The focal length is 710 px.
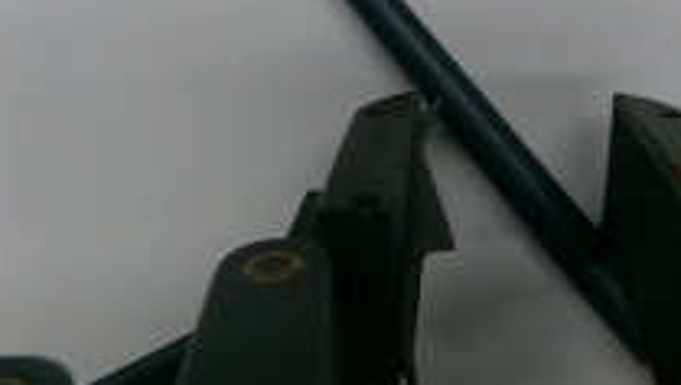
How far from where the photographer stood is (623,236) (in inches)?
3.35

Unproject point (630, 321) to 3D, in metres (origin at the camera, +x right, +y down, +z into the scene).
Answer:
(0.045, 0.020, 0.106)

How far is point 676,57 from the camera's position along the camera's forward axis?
4.02 inches

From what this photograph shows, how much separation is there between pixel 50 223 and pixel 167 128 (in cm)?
2.3

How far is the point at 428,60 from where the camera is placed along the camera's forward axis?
4.13 inches

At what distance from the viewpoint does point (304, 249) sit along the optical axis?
2.83 inches

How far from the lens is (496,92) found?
0.106 meters

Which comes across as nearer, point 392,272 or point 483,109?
point 392,272

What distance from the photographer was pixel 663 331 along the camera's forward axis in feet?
0.248

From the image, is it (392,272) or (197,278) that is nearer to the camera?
(392,272)

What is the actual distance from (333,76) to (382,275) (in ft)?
0.150

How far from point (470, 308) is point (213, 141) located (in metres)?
0.047

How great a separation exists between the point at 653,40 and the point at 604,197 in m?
0.026

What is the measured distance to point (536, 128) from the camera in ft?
0.348

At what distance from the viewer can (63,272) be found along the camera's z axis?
0.384 ft

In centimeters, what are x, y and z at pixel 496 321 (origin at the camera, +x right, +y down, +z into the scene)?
(2.5, 2.0, 11.1)
